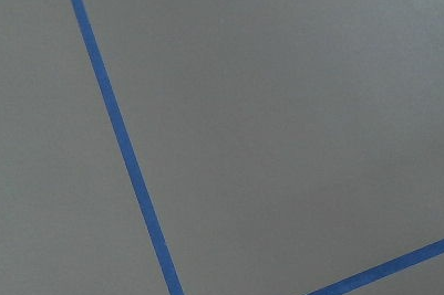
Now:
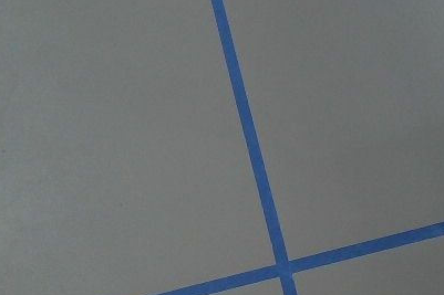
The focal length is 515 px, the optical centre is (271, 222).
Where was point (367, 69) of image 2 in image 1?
[258, 133]
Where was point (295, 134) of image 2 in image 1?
[193, 205]
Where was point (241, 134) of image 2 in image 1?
[139, 211]
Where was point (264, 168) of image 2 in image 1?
[164, 244]
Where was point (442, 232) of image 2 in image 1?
[349, 288]
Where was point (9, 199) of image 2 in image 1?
out of view
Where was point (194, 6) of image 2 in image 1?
[80, 86]
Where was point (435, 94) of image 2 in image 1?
[327, 151]
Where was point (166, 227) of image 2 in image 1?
out of view
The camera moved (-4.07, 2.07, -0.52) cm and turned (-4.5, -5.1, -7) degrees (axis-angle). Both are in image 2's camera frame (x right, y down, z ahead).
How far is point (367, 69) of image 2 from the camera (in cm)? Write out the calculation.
In image 1: (258, 133)
Lens distortion: small
With the camera's turn undone = (258, 133) rotated by (4.5, 5.1, 7) degrees = (318, 92)
Shift in x = 318 - 367 = -49 px
Pixels from centre = 318 - 271 = 47 px
Depth = (focal length * move right - pixels from centre * move ahead) / shift = (515 * (-4.07) - 47 * (-0.52)) / (-49) = (-2096.05 - (-24.44)) / (-49) = -2071.61 / (-49) = 42.3 cm
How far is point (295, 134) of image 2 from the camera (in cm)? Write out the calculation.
In image 1: (193, 205)
Lens distortion: small
With the camera's turn undone = (193, 205) rotated by (4.5, 5.1, 7) degrees = (244, 158)
Shift in x = 244 - 295 = -51 px
Pixels from centre = 244 - 271 = -27 px
Depth = (focal length * move right - pixels from centre * move ahead) / shift = (515 * (-4.07) - (-27) * (-0.52)) / (-51) = (-2096.05 - 14.04) / (-51) = -2110.09 / (-51) = 41.4 cm
